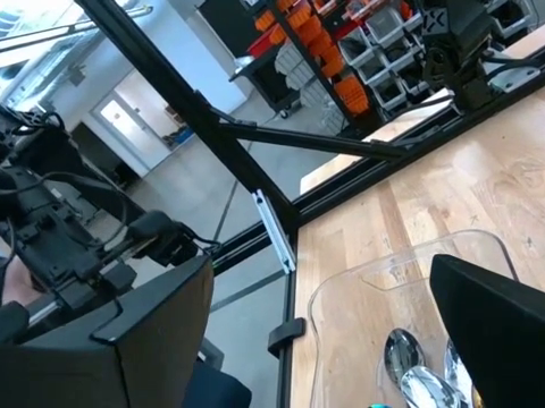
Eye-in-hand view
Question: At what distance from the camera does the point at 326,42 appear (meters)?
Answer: Depth: 2.488m.

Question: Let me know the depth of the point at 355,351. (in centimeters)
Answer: Roughly 40.0cm from the viewpoint.

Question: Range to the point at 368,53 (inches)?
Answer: I'd say 80.5in.

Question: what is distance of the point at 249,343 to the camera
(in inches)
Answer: Approximately 78.2in.

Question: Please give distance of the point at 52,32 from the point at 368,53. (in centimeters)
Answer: I get 379.4cm.

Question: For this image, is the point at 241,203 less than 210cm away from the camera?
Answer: No

